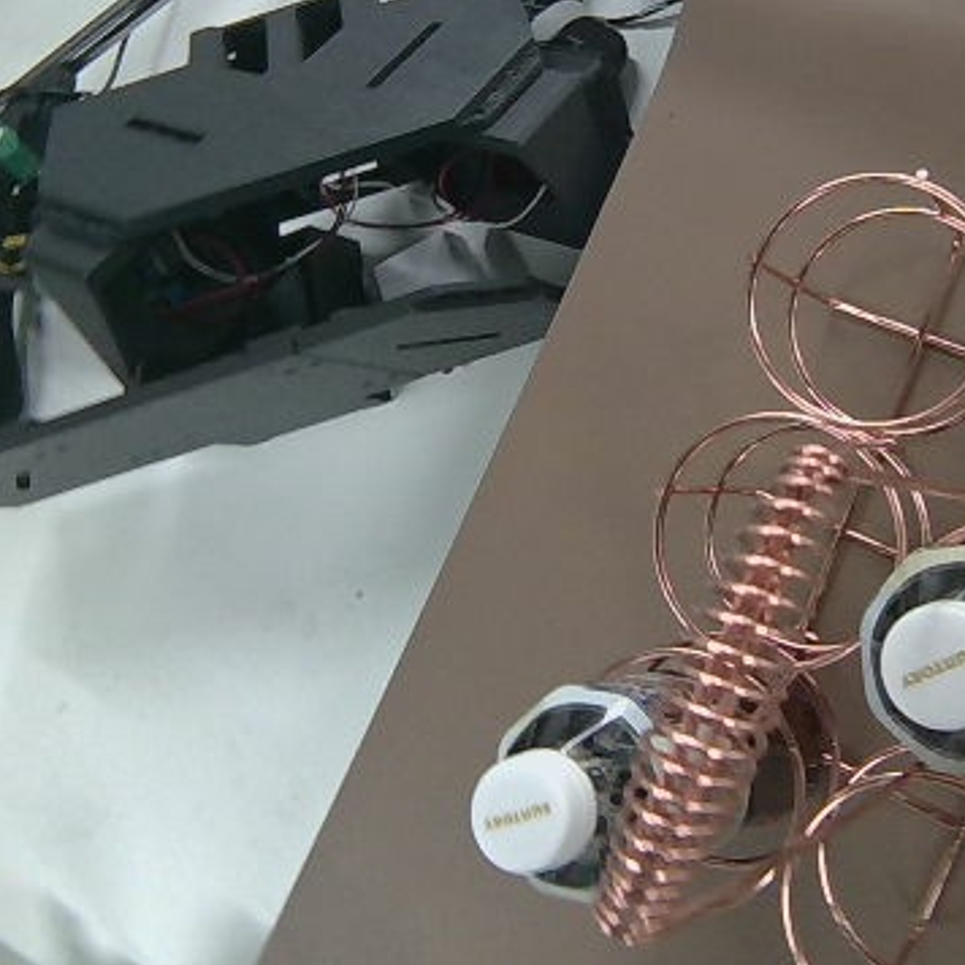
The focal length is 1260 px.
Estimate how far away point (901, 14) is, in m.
0.546
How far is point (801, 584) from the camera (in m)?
0.351
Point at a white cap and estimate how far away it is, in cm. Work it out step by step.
Location: (535, 809)
Edges: (473, 832), (594, 791)
Size in pixels = √((594 - 473)² + (832 - 791)²) = 128 px
True size ≈ 3.5 cm
Distance from the camera = focal length · true size / size in pixels = 1260 · 3.5 / 128 = 34.5 cm
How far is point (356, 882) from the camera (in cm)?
58.2
